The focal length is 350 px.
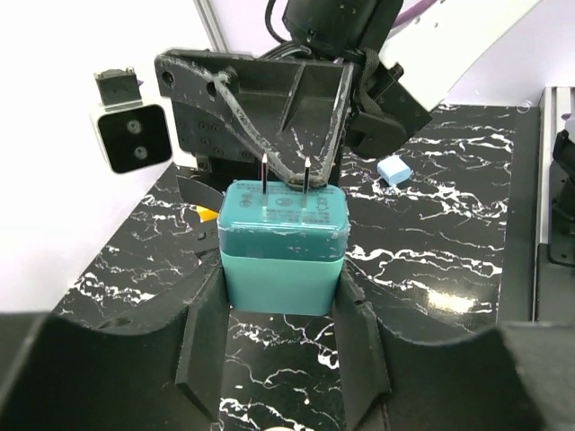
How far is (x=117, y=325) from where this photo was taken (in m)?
0.073

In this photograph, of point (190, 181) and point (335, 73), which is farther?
point (190, 181)

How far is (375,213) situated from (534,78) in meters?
0.439

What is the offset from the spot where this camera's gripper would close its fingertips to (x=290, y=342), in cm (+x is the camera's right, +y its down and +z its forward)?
(0.4, 15.5, 34.3)

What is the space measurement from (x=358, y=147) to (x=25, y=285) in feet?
2.055

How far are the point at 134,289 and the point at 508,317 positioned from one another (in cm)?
58.6

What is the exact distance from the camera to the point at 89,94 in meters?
0.639

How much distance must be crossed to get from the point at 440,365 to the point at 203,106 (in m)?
0.156

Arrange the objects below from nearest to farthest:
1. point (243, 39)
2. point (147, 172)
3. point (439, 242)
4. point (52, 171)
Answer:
1. point (439, 242)
2. point (52, 171)
3. point (147, 172)
4. point (243, 39)

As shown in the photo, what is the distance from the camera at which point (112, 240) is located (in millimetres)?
719

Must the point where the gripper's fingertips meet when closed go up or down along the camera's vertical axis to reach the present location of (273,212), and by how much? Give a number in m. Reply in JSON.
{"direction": "up", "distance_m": 0.021}

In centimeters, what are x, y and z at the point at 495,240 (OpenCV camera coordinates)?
(30.5, 3.2, 51.2)

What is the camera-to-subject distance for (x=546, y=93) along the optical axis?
2.216 feet

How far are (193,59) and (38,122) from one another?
55.0 cm

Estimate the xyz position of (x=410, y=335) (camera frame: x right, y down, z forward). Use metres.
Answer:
(0.023, 0.022, 0.067)

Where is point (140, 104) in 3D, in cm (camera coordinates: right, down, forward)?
(-9.3, -7.1, 21.7)

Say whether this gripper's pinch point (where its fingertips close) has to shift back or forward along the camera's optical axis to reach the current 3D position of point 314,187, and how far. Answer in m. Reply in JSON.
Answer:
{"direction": "back", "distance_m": 0.031}

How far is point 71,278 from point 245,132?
682 millimetres

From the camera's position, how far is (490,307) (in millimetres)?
455

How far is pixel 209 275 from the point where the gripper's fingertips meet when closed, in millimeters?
43

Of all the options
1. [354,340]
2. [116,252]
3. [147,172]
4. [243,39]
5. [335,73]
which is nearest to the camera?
[354,340]

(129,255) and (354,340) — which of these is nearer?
(354,340)

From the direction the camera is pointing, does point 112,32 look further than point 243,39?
No

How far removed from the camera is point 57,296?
2.138ft

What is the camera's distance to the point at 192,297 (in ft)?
0.310

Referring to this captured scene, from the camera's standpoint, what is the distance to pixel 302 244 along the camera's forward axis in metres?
0.107

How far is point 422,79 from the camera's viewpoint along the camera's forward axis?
0.858ft
